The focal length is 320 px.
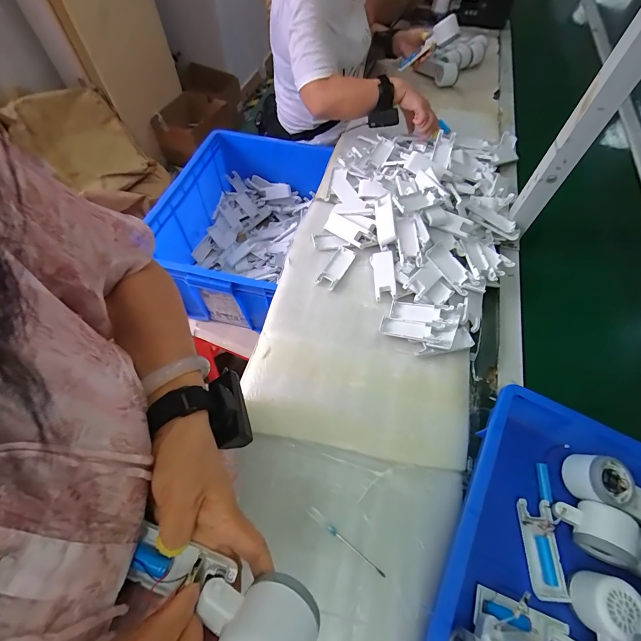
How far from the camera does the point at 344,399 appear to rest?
0.496 metres

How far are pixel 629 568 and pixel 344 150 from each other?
0.893 meters

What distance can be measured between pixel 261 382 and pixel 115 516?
0.295 m

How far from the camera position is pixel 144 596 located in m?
0.261

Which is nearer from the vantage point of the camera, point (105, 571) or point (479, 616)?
point (105, 571)

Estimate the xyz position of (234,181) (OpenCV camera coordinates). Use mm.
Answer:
(-278, -448, 1039)

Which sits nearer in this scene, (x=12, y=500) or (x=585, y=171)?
(x=12, y=500)

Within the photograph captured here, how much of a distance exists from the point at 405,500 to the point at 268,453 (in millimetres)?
198

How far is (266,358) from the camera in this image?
0.526 meters

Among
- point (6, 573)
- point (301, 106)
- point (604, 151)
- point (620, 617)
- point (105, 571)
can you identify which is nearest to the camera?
point (6, 573)

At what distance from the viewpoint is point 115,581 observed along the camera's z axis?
0.697ft

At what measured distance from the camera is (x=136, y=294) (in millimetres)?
307

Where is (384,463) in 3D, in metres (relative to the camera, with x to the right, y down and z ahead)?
(0.092, 0.205, 0.461)

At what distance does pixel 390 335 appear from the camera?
549 millimetres

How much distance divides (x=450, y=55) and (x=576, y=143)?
0.722 metres

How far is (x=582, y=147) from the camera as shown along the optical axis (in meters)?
0.518

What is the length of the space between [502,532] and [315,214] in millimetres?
629

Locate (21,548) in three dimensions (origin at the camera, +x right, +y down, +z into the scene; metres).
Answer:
(-0.157, 0.120, 0.169)

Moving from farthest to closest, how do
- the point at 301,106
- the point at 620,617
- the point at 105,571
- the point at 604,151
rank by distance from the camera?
the point at 301,106 → the point at 604,151 → the point at 620,617 → the point at 105,571

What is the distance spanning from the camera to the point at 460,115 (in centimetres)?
95.7

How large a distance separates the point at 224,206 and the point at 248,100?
66.97 inches

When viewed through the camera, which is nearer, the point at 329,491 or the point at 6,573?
the point at 6,573

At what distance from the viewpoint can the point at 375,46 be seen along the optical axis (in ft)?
3.299
